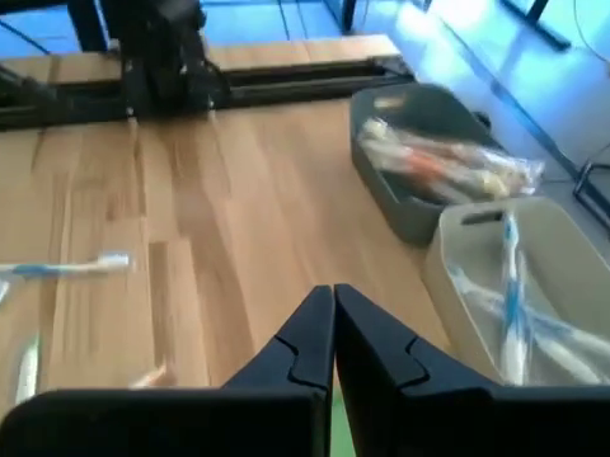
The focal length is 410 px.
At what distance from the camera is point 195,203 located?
0.478 metres

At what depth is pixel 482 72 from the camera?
2.405 m

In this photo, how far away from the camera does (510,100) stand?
88.26 inches

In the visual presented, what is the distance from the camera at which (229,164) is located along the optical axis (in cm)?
52.4

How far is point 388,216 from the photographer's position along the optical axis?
479mm

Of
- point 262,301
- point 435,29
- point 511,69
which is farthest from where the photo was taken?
point 435,29

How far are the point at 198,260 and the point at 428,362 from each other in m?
0.388

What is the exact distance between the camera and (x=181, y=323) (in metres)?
0.384

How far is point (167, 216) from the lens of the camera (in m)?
0.463

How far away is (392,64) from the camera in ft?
2.211

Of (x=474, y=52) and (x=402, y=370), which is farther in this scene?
(x=474, y=52)

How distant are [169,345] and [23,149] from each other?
0.341 meters

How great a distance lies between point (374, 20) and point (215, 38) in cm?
107.5

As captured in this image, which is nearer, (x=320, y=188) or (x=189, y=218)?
(x=189, y=218)

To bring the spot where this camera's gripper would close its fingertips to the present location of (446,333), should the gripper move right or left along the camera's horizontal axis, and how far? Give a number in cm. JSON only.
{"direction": "right", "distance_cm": 13.0}

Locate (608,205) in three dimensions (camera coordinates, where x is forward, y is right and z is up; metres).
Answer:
(1.762, 1.297, 0.101)

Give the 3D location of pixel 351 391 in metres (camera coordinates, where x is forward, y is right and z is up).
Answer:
(0.084, 0.009, -0.033)

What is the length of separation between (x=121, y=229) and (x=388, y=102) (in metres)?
0.364

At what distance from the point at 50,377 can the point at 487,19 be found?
10.942 feet

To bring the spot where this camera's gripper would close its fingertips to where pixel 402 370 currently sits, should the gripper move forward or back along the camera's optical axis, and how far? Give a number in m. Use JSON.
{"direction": "back", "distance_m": 0.047}

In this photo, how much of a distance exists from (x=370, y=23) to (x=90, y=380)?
282.8 centimetres

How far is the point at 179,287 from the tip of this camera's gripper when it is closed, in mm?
330

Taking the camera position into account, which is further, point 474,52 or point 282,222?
point 474,52

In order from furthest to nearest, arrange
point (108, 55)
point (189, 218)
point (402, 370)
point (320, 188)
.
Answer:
point (108, 55), point (320, 188), point (189, 218), point (402, 370)

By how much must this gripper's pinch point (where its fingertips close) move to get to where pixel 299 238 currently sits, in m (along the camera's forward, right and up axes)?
(0.352, -0.016, 0.008)

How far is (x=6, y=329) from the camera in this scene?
363 mm

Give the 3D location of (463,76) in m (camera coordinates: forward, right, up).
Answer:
(2.371, 0.911, 0.876)
